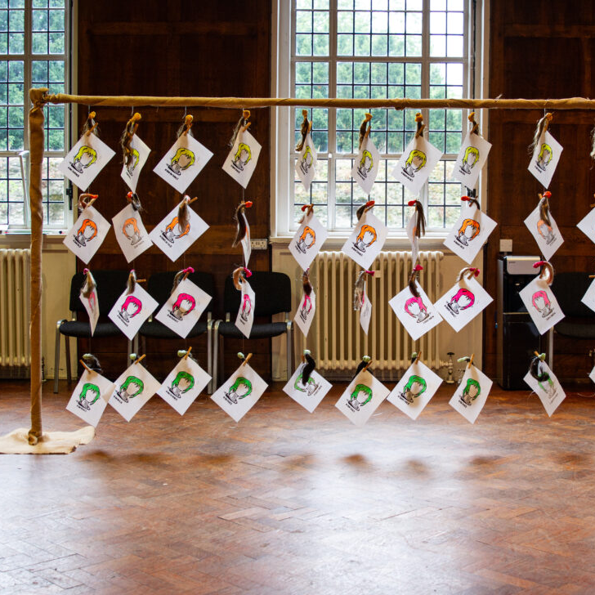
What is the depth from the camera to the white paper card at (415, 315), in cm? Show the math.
Edge pixels: (401, 290), (428, 331)
Real size parallel to the image plane ≈ 25.0 cm
Size in pixels = √((428 − 401)² + (331 − 290)²) = 49 px
Focal length ≈ 920 px
Depth = focal length × real size ÷ size in pixels = 920 × 25.0 ÷ 49 = 469.4 cm
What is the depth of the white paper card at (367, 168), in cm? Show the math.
Edge pixels: (366, 135), (367, 193)
Real size parallel to the image plane ≈ 29.3 cm
Size in pixels = √((367 − 366)² + (193 − 135)²) = 58 px
Depth = focal length × real size ÷ size in pixels = 920 × 29.3 ÷ 58 = 464.8 cm
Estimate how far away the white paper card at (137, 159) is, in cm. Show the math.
Edge pixels: (143, 141), (128, 186)
Real size parallel to the image plane ≈ 24.0 cm
Size in pixels = √((143 − 128)² + (186 − 141)²) = 47 px
Depth = focal length × real size ÷ size in pixels = 920 × 24.0 ÷ 47 = 469.8 cm
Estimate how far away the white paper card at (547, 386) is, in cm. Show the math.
Edge pixels: (533, 358), (563, 400)
Real size parallel to the image plane ≈ 27.6 cm
Size in pixels = √((563 − 533)² + (400 − 358)²) = 52 px
Depth = focal length × real size ÷ size in pixels = 920 × 27.6 ÷ 52 = 488.3 cm
